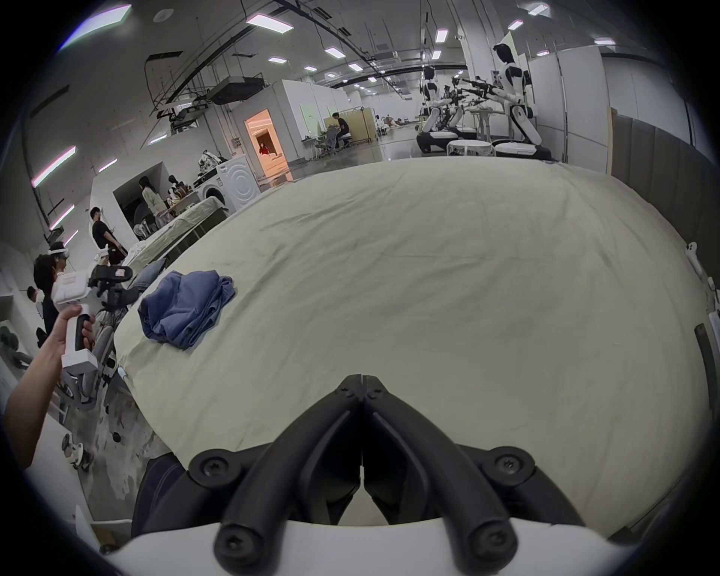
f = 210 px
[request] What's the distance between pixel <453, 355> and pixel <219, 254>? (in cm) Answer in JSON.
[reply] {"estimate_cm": 61.2}
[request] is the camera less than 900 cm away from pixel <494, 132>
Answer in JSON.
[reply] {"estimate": true}
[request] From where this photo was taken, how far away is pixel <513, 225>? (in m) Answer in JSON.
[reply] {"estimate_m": 0.292}
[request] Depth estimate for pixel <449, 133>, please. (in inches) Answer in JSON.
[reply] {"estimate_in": 108.6}
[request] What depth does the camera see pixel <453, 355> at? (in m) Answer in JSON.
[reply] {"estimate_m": 0.174}
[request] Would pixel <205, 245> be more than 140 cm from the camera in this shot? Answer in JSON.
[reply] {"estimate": false}
